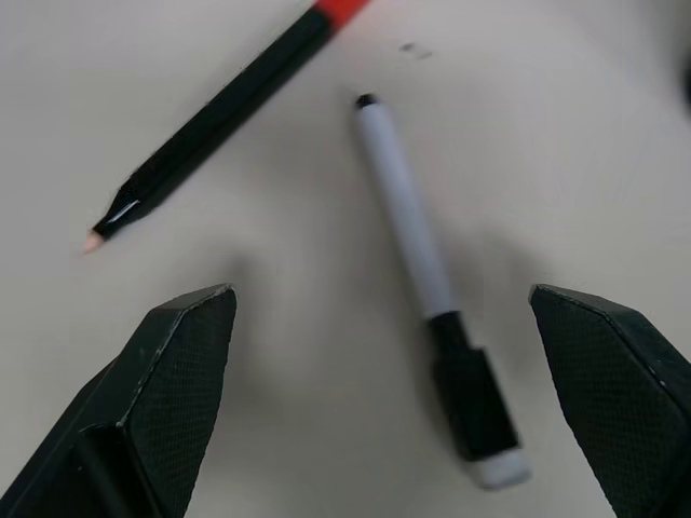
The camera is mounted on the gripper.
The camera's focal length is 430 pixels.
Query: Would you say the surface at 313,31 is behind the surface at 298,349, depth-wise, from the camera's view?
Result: Yes
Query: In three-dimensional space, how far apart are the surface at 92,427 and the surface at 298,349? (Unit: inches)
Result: 2.2 inches
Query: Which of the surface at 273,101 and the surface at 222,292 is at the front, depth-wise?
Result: The surface at 222,292
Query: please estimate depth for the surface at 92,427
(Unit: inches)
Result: 2.2 inches
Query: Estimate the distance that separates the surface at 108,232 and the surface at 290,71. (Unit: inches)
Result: 2.9 inches
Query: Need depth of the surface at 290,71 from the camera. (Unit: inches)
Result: 5.3 inches
